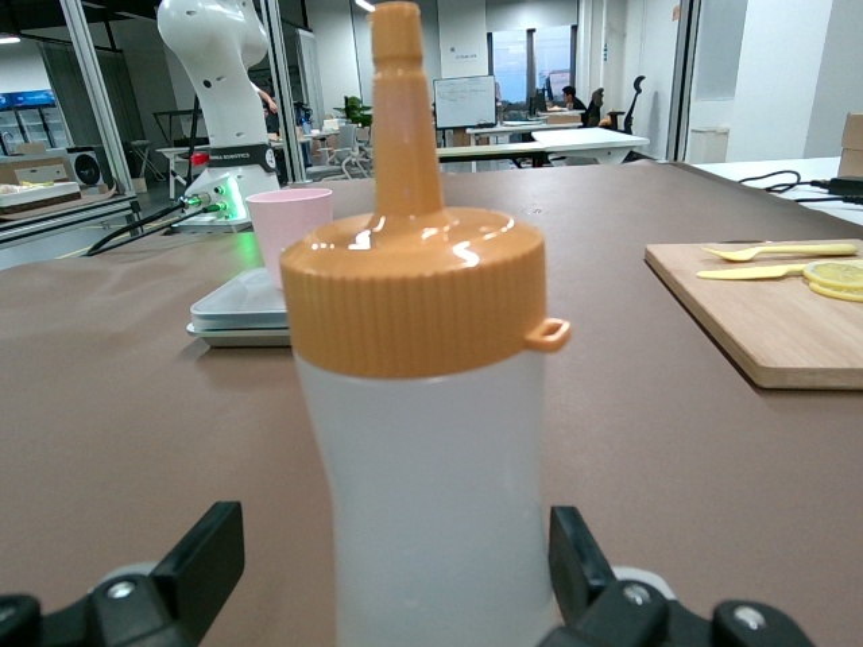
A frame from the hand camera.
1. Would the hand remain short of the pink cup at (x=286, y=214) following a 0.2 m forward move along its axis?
yes
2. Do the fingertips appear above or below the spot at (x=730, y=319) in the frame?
below
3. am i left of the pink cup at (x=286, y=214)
no
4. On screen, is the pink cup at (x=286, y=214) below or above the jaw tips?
above
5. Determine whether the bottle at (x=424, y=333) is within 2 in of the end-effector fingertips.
no
